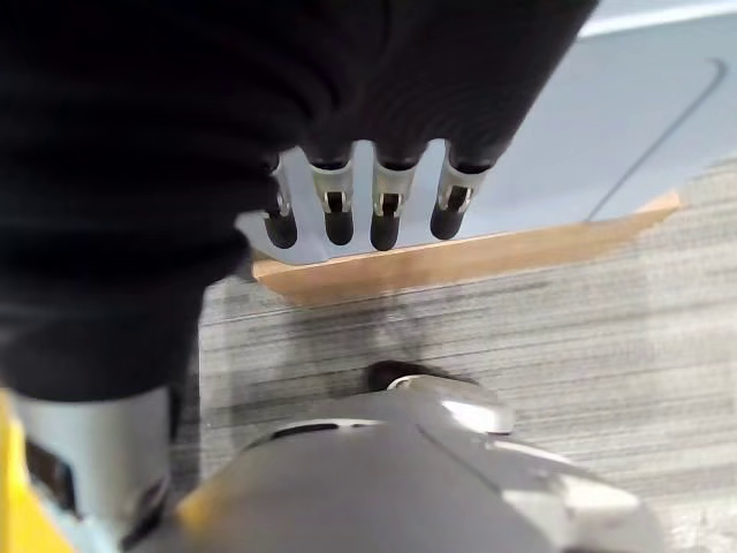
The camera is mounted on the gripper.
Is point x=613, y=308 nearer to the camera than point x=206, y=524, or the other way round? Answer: point x=206, y=524
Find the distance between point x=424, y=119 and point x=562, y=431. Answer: 22.8 inches
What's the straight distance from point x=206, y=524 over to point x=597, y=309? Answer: 24.4 inches
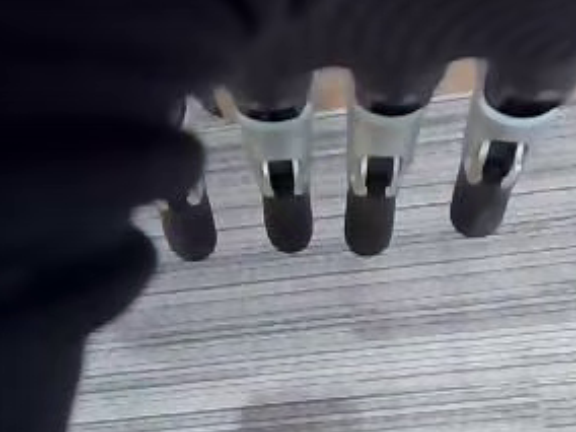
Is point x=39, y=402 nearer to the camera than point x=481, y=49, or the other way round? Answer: point x=39, y=402
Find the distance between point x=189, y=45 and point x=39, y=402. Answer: 1.8 inches
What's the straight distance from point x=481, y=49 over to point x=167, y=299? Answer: 20.8 inches
